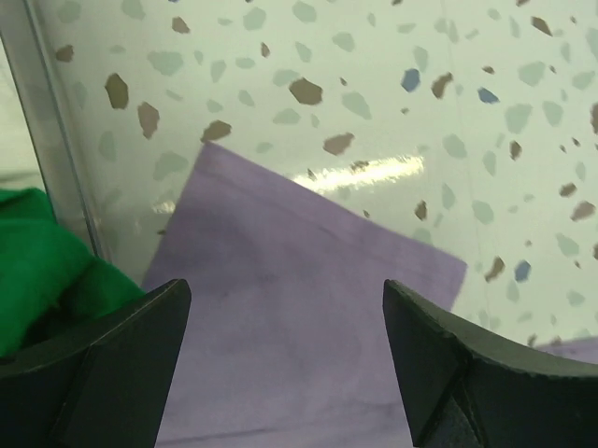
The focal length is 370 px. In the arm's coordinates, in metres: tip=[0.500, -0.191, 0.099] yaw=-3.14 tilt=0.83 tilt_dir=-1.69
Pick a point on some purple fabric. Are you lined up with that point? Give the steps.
Purple fabric: pixel (285, 364)
Spot straight below the gripper: (272, 262)
Error right in the picture ~ 0.009 m
Error up in the picture ~ -0.067 m
Picture right, in the arm's axes = (cos(yaw), sin(yaw)) = (cos(-3.14), sin(-3.14)) = (-1.000, -0.002)
Picture up, in the arm's axes = (-sin(yaw), cos(yaw)) = (0.002, -1.000)
Move = error right * picture right + error up * picture up = 0.009 * (-1.000, -0.002) + (-0.067) * (0.002, -1.000) = (-0.009, 0.067) m
Target = tip + move = (0.500, -0.191) + (-0.009, 0.067) = (0.491, -0.124) m
Length of the move = sqrt((-0.009)**2 + 0.067**2) = 0.068 m
Lined up (within 0.02 m)? 0.068 >= 0.02, so no
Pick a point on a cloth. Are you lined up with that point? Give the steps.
Cloth: pixel (57, 287)
Spot straight below the gripper: (272, 262)
Error right in the picture ~ -0.074 m
Error up in the picture ~ 0.005 m (measured in the arm's xy plane; from this camera angle, the point appears below the landing spot)
Picture right, in the arm's axes = (cos(yaw), sin(yaw)) = (cos(-3.14), sin(-3.14)) = (-1.000, -0.002)
Picture up, in the arm's axes = (-sin(yaw), cos(yaw)) = (0.002, -1.000)
Move = error right * picture right + error up * picture up = -0.074 * (-1.000, -0.002) + 0.005 * (0.002, -1.000) = (0.074, -0.005) m
Target = tip + move = (0.500, -0.191) + (0.074, -0.005) = (0.574, -0.196) m
Length of the move = sqrt(0.074**2 + (-0.005)**2) = 0.074 m
Lined up (within 0.02 m)? 0.074 >= 0.02, so no
